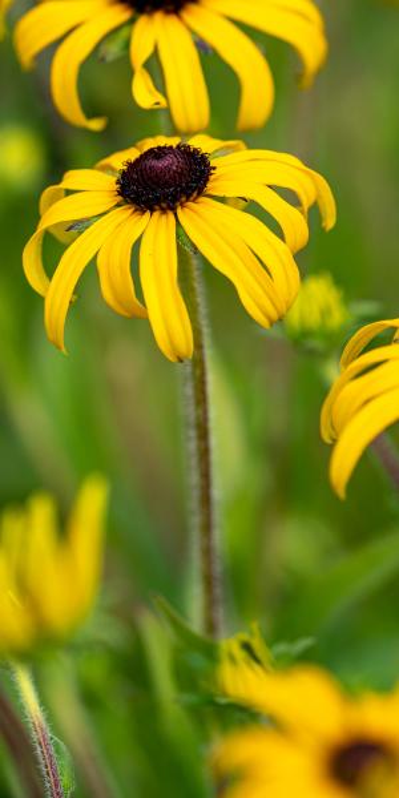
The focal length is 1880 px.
The point at (x=277, y=257) is less than 580 millimetres from camera, true?
Answer:
Yep.
In this image, which is closer: the point at (x=346, y=399) or the flower stem at (x=201, y=448)? Answer in a sentence.
Answer:
It looks like the point at (x=346, y=399) is nearer.
How much distance lies between the flower stem at (x=201, y=448) and the point at (x=277, y=257), point to point? Tell me briefly.
Answer:
Looks like 50 millimetres.
From where this photo was taken, how far away is the drooping petal at (x=164, y=287)? Answer in a sentence.
Answer:
That's 329 millimetres.
What's the spatial distance between the dark center disc floret at (x=165, y=177) and the point at (x=346, y=399)? Tell me briefly.
Answer:
roughly 56 millimetres
The dark center disc floret at (x=165, y=177) or the point at (x=229, y=539), which one's closer? Answer in a sentence.
Answer:
The dark center disc floret at (x=165, y=177) sits closer.
What's the distance to the point at (x=279, y=20) from the camera position? Answer in a sentence.
Answer:
It's about 397 millimetres away.
